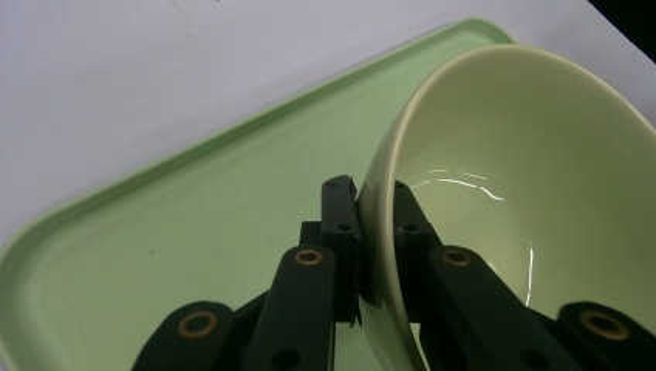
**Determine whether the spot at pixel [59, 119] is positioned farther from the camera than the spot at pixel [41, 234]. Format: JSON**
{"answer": true}

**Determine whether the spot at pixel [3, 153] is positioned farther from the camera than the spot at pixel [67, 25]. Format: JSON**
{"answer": false}

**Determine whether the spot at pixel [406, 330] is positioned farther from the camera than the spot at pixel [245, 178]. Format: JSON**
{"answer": false}

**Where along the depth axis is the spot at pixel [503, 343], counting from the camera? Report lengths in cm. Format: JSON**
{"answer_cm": 5}

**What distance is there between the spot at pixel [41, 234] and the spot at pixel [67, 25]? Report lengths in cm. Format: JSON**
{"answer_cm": 12}

